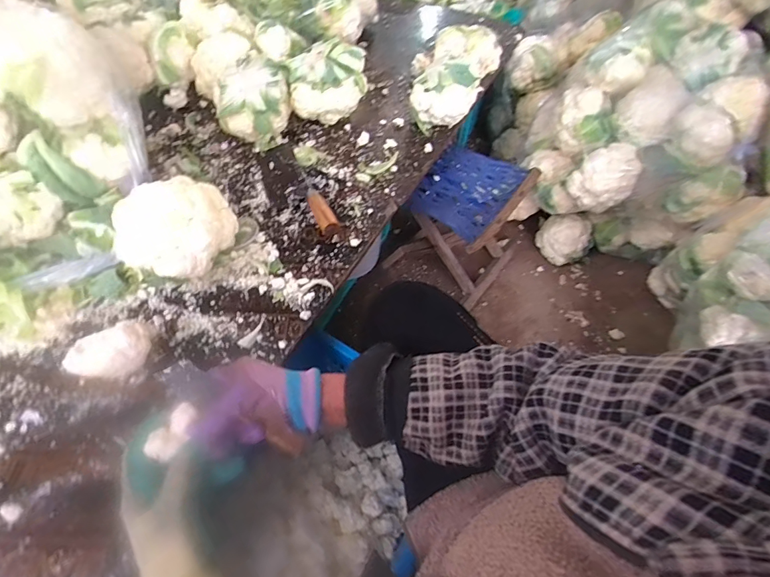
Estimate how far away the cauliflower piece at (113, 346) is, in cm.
55.0
